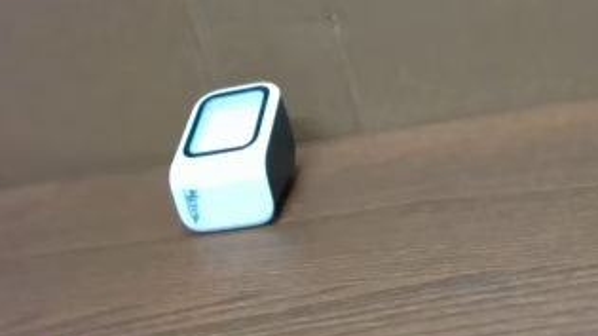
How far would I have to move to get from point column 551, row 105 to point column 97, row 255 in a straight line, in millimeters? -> Approx. 453 millimeters
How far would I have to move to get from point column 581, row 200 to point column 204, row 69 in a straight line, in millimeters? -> Approx. 422 millimeters
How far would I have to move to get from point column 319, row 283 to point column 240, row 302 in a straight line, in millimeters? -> Approx. 59 millimeters
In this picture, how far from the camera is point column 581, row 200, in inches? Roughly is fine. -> Approx. 17 inches
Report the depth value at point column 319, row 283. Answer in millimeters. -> Approx. 442 millimeters
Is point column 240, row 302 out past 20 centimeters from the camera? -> Yes
